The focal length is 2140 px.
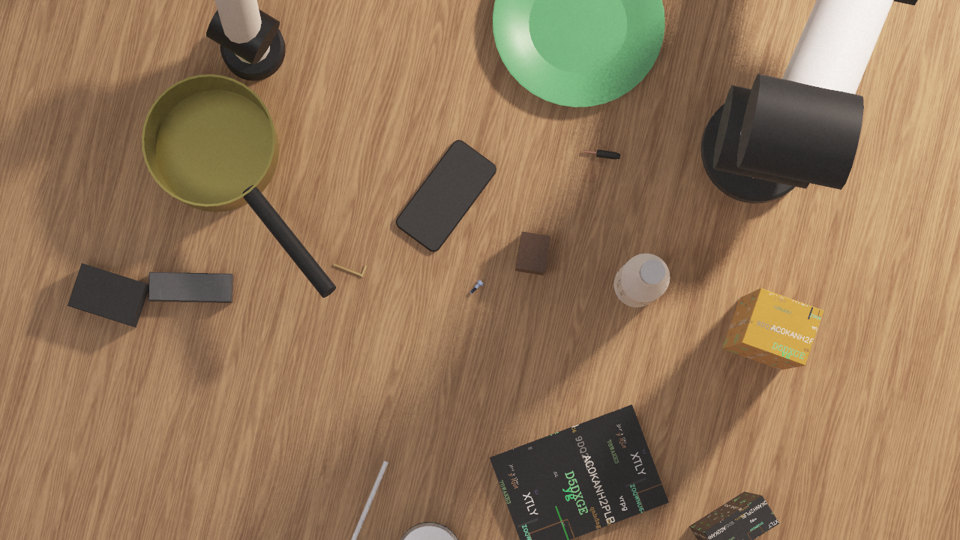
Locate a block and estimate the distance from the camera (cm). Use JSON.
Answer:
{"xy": [532, 253], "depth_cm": 276.7}

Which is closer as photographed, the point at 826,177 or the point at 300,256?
the point at 826,177

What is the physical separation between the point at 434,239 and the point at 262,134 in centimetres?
26.7

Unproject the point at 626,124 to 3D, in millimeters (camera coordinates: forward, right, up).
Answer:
(2828, 194, 193)

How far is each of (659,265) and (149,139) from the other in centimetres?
68.8

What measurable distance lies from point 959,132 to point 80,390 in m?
1.207

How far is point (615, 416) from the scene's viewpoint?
2785mm

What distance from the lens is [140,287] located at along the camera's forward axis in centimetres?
276.5

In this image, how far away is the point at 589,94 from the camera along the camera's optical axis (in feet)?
9.233

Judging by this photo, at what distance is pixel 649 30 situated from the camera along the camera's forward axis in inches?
111.14

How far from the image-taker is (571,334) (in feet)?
9.208

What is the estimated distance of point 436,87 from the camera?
9.281 feet

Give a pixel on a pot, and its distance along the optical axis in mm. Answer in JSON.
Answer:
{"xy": [220, 156], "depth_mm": 2814}

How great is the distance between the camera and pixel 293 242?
270.0cm

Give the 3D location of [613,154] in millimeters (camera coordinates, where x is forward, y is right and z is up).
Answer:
(2815, 175, 152)

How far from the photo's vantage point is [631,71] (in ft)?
9.245

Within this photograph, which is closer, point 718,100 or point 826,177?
point 826,177

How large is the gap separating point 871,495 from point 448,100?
2.492 feet
